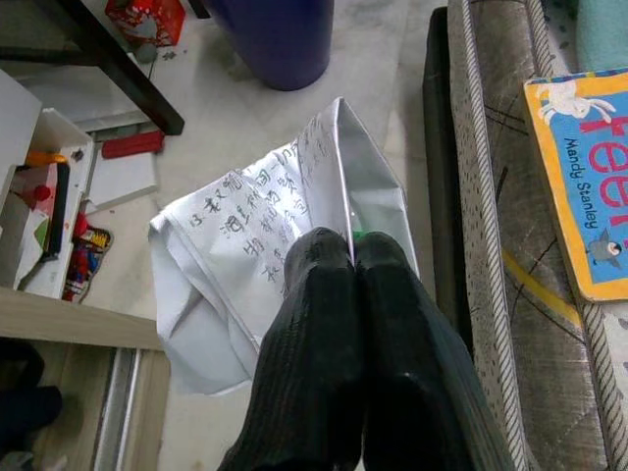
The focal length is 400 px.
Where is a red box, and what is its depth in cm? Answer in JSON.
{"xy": [153, 22], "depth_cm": 96.2}
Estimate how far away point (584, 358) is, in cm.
26.1
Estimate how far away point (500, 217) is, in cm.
34.6
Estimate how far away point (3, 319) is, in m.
0.403
